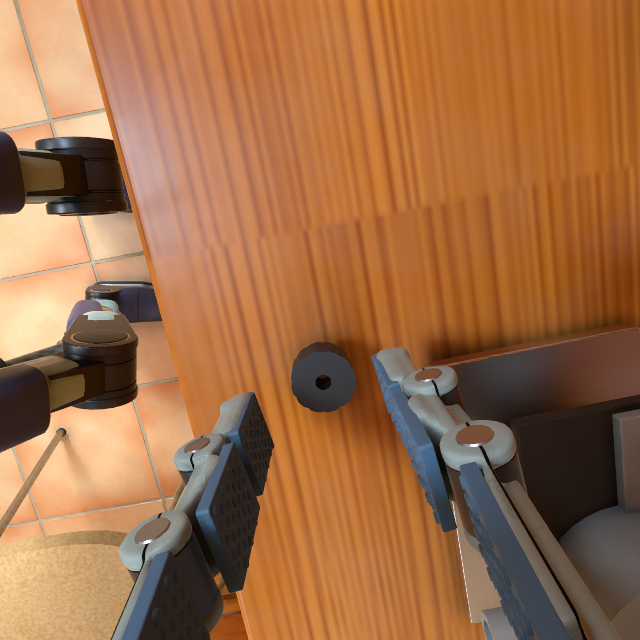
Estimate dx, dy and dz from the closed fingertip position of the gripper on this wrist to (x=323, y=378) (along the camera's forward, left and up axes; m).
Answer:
(0.050, -0.001, 0.010)

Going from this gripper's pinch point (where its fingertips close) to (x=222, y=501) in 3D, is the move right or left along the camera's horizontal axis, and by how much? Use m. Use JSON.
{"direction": "left", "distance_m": 0.026}

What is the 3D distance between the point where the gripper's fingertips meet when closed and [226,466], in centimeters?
4.2

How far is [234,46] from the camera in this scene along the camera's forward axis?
20.7 cm

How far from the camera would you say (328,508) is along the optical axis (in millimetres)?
258

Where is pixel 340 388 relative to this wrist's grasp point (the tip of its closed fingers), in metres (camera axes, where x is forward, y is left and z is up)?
(0.036, -0.008, 0.008)

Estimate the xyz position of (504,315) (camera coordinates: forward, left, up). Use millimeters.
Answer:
(236, -89, 2)

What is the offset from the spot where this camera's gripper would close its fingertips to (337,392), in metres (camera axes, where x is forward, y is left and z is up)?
(0.036, -0.006, 0.006)

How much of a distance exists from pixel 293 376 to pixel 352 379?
0.080ft

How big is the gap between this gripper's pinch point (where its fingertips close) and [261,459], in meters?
0.025

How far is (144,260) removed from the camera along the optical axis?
3.666 feet

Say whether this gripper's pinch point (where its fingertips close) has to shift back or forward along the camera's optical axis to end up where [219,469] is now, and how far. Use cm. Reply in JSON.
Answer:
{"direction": "back", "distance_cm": 3.4}

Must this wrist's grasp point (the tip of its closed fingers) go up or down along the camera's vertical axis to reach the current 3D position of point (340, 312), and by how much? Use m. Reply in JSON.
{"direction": "up", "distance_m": 0.040}

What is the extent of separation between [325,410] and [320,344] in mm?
28

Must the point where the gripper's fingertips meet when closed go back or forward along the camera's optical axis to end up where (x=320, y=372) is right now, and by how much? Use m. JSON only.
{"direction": "forward", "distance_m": 0.034}

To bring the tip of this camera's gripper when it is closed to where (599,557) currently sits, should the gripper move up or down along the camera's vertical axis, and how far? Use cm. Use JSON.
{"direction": "down", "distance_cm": 4.5}

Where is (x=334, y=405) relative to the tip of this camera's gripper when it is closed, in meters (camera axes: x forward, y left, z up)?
(0.038, -0.005, 0.000)

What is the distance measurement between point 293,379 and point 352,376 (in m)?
0.024

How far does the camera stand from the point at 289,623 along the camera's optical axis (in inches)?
10.81

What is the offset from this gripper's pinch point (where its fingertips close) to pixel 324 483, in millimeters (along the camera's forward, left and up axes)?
(88, -1, -50)
